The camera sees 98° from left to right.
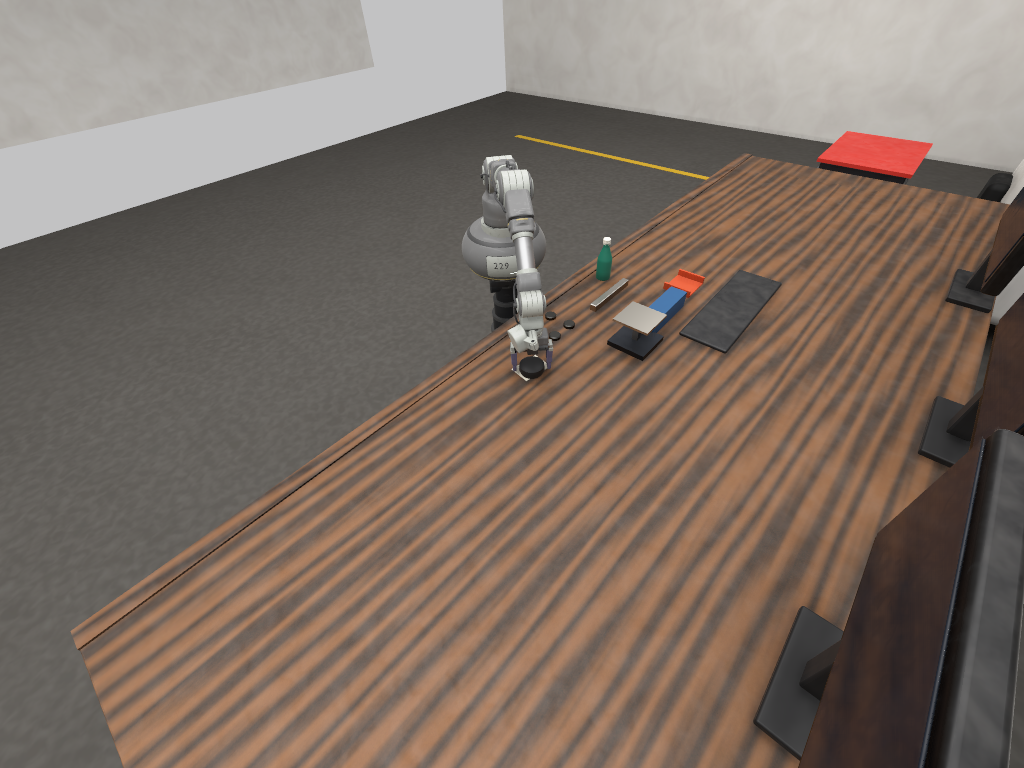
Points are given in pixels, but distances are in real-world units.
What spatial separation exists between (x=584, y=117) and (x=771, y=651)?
6973 millimetres

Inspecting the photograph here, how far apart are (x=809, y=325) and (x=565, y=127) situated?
5587mm

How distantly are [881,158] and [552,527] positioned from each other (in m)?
3.124

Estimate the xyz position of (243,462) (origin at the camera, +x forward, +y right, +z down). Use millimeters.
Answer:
(2236, -1343, 393)

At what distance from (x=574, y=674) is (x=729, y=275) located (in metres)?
1.497

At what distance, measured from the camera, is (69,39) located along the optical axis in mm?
6417

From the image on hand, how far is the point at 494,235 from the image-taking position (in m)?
1.656

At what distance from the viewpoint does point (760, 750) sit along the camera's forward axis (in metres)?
0.721

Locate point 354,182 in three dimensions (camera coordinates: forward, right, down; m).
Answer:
(4.895, -1.724, -2.206)

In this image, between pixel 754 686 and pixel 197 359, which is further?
pixel 197 359

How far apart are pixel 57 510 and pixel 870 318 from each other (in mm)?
3464

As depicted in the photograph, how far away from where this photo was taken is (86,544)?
6.408 feet

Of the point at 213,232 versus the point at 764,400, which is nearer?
the point at 764,400

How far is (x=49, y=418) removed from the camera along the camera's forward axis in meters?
2.511

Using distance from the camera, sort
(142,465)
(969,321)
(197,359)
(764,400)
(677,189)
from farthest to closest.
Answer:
(677,189) → (197,359) → (142,465) → (969,321) → (764,400)

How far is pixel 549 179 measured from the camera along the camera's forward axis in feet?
15.507

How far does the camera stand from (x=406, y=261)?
11.841 ft

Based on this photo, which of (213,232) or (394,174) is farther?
(394,174)

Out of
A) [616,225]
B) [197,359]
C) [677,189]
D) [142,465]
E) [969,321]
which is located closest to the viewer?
[969,321]

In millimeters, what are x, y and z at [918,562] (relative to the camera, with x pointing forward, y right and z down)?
(581, 528, 232)

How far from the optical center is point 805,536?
971 millimetres

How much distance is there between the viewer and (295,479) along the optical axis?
3.688 ft

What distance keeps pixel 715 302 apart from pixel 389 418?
1170 millimetres
